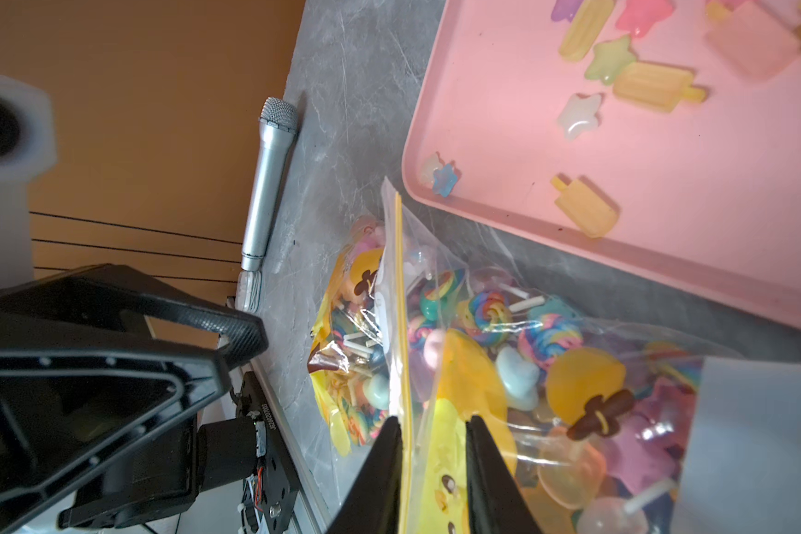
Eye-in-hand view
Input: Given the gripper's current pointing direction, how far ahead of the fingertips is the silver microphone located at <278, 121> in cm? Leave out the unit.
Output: 37.9
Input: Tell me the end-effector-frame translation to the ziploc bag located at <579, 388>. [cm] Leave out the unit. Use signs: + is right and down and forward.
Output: (5.1, -0.1, 1.6)
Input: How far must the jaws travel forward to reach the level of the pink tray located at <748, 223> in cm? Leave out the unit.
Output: 4.0
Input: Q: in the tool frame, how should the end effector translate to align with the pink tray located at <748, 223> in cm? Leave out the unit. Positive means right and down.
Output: (10.9, -4.9)
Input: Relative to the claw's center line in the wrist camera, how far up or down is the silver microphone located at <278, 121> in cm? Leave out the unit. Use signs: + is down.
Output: -5.3
